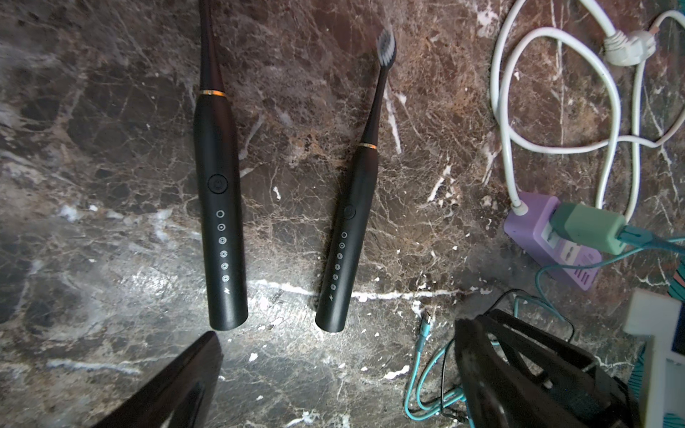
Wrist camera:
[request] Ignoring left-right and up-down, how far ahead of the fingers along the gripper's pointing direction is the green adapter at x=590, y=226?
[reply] roughly 12.9 centimetres
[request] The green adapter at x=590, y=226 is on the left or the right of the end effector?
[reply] right
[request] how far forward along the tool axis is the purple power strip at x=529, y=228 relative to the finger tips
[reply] roughly 15.3 centimetres
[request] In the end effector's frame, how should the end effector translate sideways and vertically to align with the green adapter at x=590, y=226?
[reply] 23.7 centimetres to the right and 2.7 centimetres down
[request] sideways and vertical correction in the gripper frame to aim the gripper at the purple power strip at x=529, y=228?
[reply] 20.3 centimetres to the right and 4.3 centimetres down
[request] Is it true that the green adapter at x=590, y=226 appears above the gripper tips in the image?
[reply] yes
